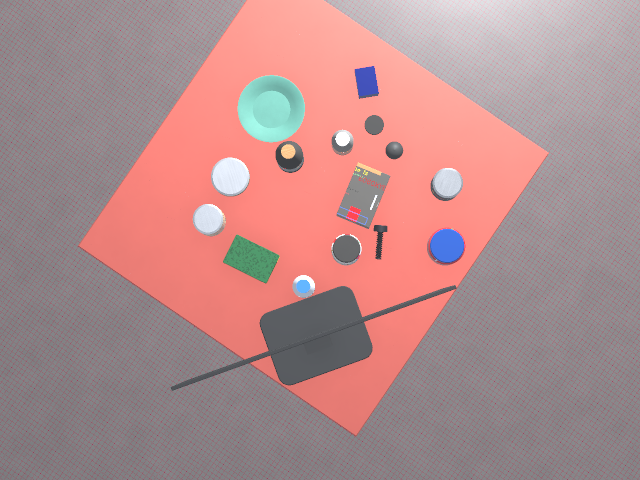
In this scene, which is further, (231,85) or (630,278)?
(630,278)

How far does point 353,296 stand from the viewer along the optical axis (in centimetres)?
476.1

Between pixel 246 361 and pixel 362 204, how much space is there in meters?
0.604

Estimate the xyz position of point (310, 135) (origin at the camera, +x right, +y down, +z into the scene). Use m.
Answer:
(-0.021, -0.232, 4.785)

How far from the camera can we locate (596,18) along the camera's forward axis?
5601mm

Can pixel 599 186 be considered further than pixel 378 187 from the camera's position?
Yes

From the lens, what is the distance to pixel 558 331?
5.572m

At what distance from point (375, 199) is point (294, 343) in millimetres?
568

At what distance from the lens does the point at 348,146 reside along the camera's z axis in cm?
466.4

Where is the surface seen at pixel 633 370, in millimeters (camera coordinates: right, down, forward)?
(810, 337, 5567)

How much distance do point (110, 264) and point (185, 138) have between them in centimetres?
32.5

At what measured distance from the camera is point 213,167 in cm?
475.3

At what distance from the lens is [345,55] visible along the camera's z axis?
188.61 inches

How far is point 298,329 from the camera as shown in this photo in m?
4.760

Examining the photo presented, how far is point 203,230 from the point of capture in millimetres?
4657

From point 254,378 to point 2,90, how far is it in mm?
995
